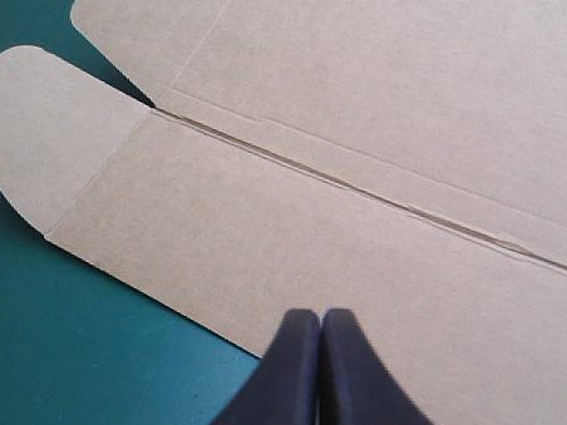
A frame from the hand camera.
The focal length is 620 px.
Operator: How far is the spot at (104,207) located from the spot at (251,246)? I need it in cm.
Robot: 9 cm
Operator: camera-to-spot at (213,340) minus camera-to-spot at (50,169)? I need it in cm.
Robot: -6 cm
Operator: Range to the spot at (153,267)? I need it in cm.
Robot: 33 cm
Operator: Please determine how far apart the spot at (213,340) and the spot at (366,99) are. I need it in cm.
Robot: 16 cm
